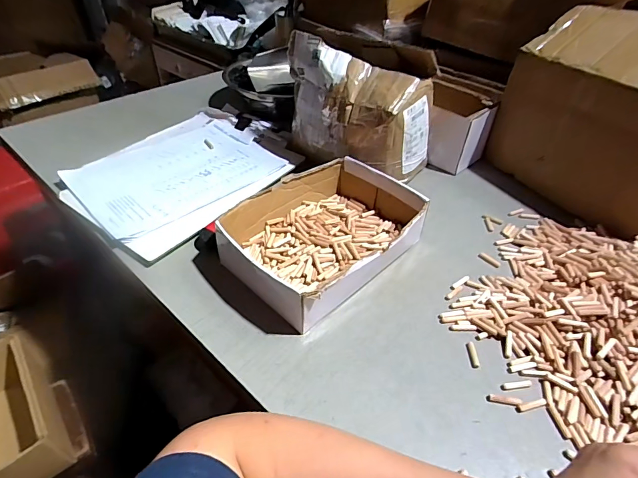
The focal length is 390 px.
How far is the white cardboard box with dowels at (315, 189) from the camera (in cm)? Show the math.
Edges: (247, 287), (388, 175)
Real span: about 23.6 cm
Apparent span = sqrt((388 - 247)^2 + (287 - 175)^2) = 180 px
Depth = focal length * real span / apparent span = 390 * 23.6 / 180 = 51.1 cm
